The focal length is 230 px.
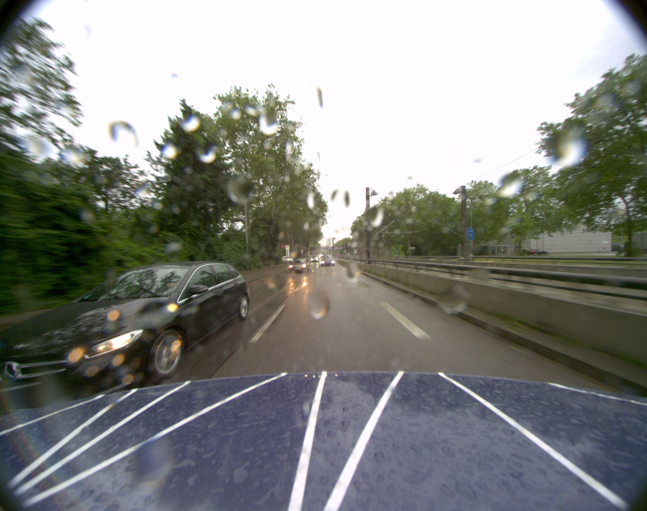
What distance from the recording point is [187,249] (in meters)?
14.3

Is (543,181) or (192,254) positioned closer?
(192,254)

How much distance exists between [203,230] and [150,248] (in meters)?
4.39

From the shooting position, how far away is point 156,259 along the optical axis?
38.6 ft

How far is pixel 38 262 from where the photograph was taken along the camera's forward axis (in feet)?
22.1

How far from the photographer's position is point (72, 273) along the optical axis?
7.81m

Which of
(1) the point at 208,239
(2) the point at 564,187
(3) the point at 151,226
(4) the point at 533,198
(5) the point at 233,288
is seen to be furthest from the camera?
(4) the point at 533,198

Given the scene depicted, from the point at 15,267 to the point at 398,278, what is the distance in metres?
12.9

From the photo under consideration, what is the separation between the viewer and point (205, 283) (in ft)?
14.3

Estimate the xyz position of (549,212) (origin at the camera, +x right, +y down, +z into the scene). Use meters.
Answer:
(39.67, -8.08, 40.14)

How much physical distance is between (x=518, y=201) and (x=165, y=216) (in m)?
54.6

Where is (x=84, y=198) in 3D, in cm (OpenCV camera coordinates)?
(-839, -209, 793)

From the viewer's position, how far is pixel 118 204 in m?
15.8

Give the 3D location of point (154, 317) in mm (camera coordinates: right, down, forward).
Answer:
(-2261, 791, 3022)

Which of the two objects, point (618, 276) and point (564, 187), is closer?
point (618, 276)

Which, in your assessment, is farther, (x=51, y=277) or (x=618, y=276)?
(x=618, y=276)

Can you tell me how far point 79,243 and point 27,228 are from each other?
118cm

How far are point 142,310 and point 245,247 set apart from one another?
21.7 meters

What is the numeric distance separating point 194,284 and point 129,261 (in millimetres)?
9346

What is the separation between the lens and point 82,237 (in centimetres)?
776

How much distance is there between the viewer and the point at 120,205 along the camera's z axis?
1565 cm

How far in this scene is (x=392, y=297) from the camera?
8316 millimetres

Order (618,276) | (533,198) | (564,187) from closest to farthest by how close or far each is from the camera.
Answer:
(618,276)
(564,187)
(533,198)
